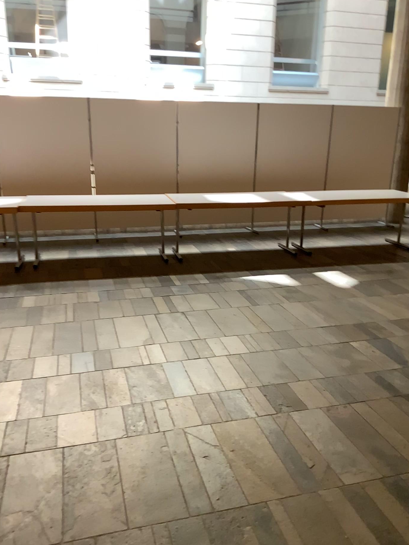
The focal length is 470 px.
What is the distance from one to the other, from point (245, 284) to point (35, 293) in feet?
6.79

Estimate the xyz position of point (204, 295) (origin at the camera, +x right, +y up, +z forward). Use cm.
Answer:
(1, -23, 456)

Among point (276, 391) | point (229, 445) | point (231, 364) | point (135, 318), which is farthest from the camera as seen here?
point (135, 318)

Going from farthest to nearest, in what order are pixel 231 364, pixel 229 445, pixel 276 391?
pixel 231 364, pixel 276 391, pixel 229 445

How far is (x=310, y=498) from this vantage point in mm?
2051

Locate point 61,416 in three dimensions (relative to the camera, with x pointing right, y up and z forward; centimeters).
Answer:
(-78, -79, 262)

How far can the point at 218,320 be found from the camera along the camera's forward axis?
397 centimetres

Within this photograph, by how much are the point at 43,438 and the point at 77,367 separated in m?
0.76

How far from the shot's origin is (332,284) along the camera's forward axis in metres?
4.92

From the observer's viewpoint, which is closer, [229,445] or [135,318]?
[229,445]

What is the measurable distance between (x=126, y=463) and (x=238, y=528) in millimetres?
637

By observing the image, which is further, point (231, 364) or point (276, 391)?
point (231, 364)

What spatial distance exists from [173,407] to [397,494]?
1.23m

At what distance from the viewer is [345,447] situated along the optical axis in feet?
7.83

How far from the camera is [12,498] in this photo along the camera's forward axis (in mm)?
2044

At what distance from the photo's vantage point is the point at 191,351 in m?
3.42

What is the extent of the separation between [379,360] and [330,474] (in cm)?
133

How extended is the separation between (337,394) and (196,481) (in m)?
1.13

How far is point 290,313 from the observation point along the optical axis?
4.14m

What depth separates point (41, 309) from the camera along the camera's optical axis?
415cm

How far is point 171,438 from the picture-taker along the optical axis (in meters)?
2.45

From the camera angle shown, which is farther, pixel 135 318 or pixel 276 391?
pixel 135 318

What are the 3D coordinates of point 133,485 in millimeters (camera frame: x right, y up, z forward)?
(-317, -953, 2122)
